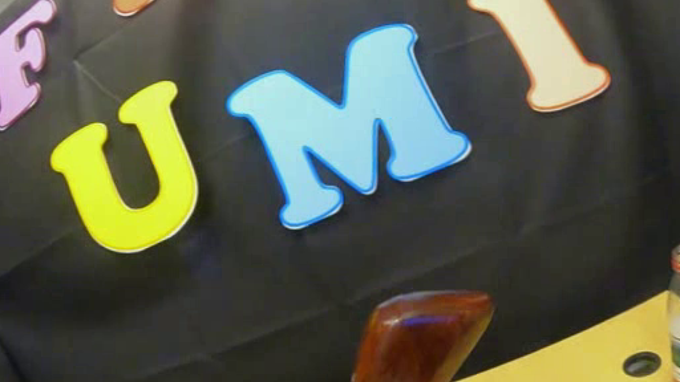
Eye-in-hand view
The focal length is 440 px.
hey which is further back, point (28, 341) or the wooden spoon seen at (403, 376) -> I think point (28, 341).
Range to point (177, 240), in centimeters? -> Approximately 79.6 cm.
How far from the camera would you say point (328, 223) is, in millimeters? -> 755 mm or so.
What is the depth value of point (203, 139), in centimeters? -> The depth is 78.4 cm.
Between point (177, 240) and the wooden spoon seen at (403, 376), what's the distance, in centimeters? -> It's about 79.0 cm.
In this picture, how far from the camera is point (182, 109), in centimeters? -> Roughly 78.6 cm from the viewpoint.
